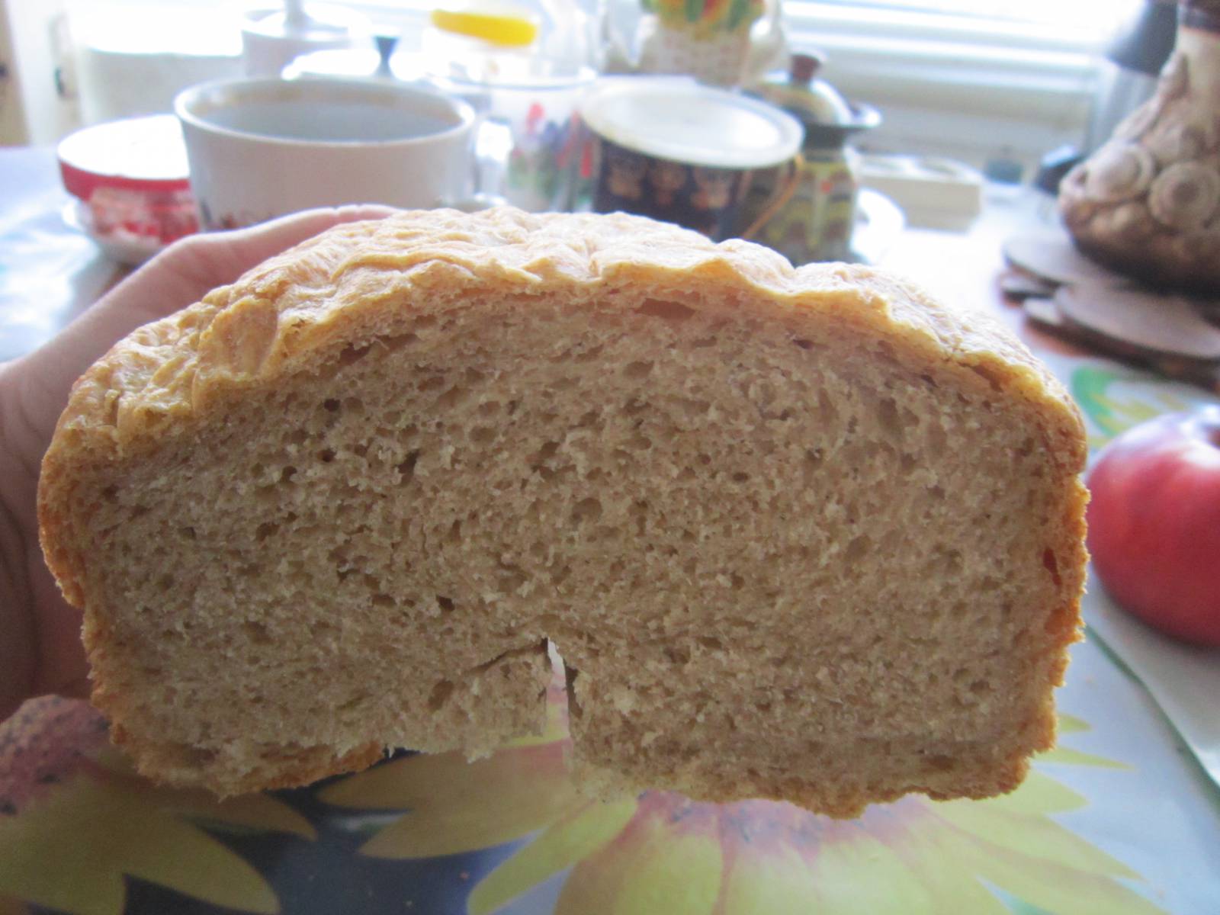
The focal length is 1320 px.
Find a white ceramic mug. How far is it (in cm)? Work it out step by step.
Position in the image: (321, 148)
Opposite edges: (187, 148), (470, 146)
Apparent size = sqrt((470 - 187)^2 + (148 - 146)^2) = 283 px
Actual size: about 9.7 cm
Depth = focal length * actual size / apparent size = 1320 * 9.7 / 283 = 45.2 cm
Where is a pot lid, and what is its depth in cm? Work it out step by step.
Position in the image: (691, 123)
Opposite edges: (583, 104), (798, 143)
Apparent size = sqrt((798 - 583)^2 + (143 - 104)^2) = 219 px
Actual size: about 9.2 cm
Depth = focal length * actual size / apparent size = 1320 * 9.2 / 219 = 55.5 cm
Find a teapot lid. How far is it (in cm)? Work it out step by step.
Position in the image: (807, 93)
Opposite edges: (772, 72), (853, 121)
Apparent size = sqrt((853 - 772)^2 + (121 - 72)^2) = 95 px
Actual size: about 4.2 cm
Depth = focal length * actual size / apparent size = 1320 * 4.2 / 95 = 58.4 cm
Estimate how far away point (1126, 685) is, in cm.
42.2
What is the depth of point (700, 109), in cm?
56.6
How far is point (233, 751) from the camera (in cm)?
35.4
